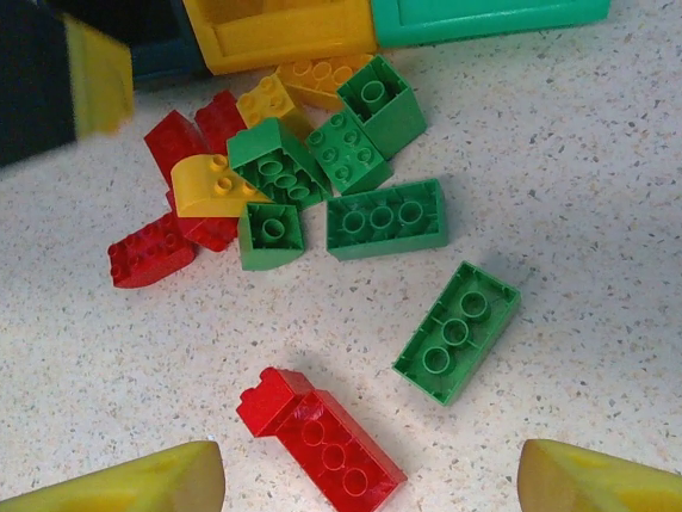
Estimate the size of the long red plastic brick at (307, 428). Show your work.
Actual span ≈ 8.4 cm
Edges: (260, 383), (383, 502)
Span in the image = sqrt((383 - 260)^2 + (502 - 383)^2) = 171 px
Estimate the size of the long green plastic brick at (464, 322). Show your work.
Actual span ≈ 6.5 cm
Edges: (421, 388), (494, 278)
Span in the image = sqrt((494 - 421)^2 + (388 - 278)^2) = 132 px
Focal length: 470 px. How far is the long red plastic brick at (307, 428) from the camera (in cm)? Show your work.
Depth = focal length * actual span / span in the image = 470 * 8.4 / 171 = 23.1 cm
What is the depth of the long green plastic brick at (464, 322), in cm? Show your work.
Depth = focal length * actual span / span in the image = 470 * 6.5 / 132 = 23.1 cm
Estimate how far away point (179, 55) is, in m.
0.316
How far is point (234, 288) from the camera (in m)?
0.302
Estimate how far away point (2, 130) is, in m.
0.126
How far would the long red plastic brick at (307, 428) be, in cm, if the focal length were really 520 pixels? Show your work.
Depth = focal length * actual span / span in the image = 520 * 8.4 / 171 = 25.5 cm
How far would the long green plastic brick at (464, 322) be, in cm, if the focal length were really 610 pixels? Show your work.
Depth = focal length * actual span / span in the image = 610 * 6.5 / 132 = 30.0 cm
